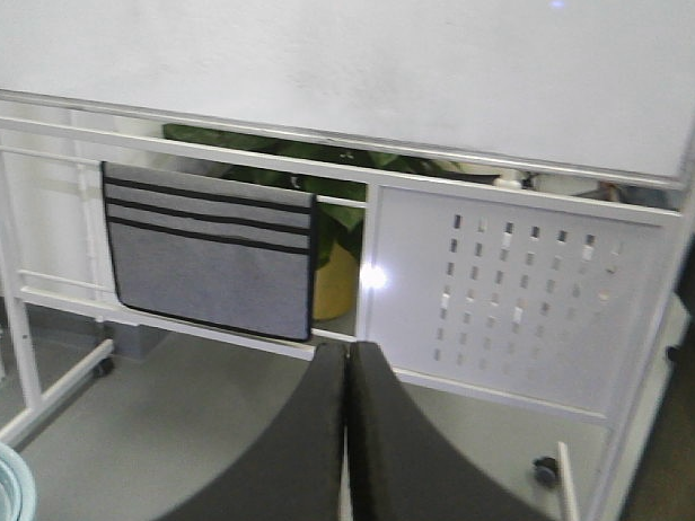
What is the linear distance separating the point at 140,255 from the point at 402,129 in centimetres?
54.0

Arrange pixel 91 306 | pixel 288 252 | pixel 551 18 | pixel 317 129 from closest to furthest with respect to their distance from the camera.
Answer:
pixel 551 18
pixel 317 129
pixel 288 252
pixel 91 306

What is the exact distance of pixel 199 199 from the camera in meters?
0.948

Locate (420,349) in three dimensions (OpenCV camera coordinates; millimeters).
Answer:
(126, 153, 972)

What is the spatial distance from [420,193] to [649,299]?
0.345 meters

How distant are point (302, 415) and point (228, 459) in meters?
1.334

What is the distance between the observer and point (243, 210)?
93.4 centimetres

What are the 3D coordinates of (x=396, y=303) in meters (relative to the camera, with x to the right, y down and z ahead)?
(0.083, 0.074, 0.948)

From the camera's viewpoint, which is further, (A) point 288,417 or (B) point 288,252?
(B) point 288,252

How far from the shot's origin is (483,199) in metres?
0.824

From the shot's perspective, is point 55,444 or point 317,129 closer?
point 317,129

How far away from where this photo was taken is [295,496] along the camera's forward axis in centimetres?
6.5

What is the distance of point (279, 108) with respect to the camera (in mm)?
859

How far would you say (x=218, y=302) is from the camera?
1.027 metres

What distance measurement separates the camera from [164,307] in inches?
42.04

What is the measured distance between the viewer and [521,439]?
145.1cm

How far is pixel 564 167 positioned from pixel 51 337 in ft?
5.036

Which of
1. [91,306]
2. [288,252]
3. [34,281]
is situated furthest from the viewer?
[34,281]

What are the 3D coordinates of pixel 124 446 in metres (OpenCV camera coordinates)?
(-0.523, 0.436, 1.331)

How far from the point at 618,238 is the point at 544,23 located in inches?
12.63

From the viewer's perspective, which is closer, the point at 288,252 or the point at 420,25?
the point at 420,25

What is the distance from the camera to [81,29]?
893 millimetres

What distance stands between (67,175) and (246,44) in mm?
817
